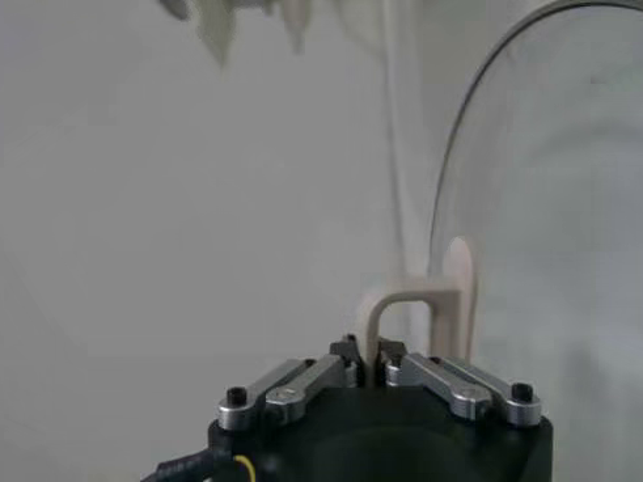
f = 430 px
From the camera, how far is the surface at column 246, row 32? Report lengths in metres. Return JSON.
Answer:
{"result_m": 0.574}
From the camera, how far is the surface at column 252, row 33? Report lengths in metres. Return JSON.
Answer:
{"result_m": 0.575}
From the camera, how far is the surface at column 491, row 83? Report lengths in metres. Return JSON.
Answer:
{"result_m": 0.290}
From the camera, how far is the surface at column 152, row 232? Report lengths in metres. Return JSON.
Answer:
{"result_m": 0.597}
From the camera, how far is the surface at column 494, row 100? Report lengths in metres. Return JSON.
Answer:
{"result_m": 0.289}
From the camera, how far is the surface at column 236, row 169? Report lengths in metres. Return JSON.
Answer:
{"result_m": 0.594}
